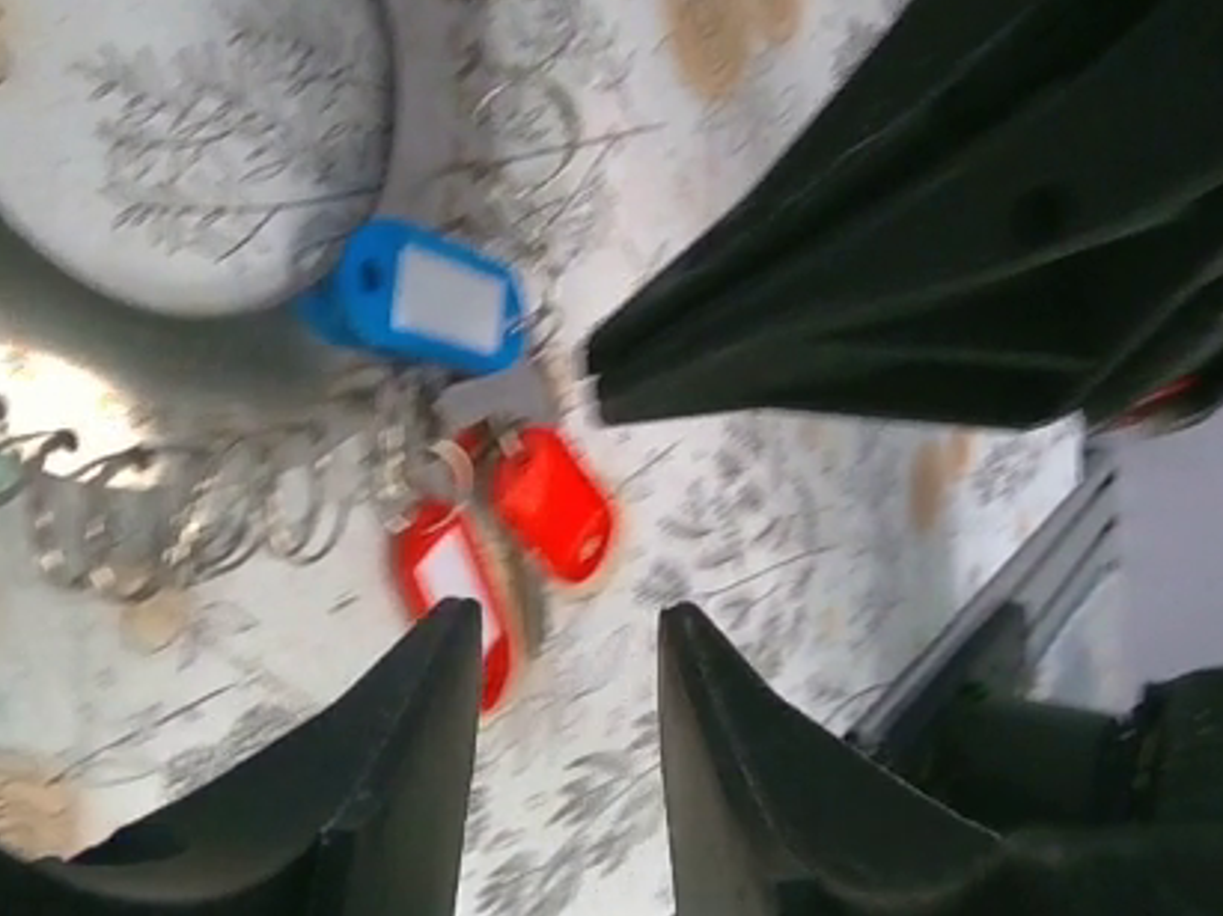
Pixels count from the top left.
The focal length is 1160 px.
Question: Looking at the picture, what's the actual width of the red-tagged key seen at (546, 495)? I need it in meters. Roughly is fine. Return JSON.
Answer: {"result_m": 0.02}

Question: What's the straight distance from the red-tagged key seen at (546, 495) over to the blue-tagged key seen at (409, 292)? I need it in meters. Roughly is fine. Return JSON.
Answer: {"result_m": 0.06}

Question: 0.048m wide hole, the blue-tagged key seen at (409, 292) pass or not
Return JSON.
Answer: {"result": true}

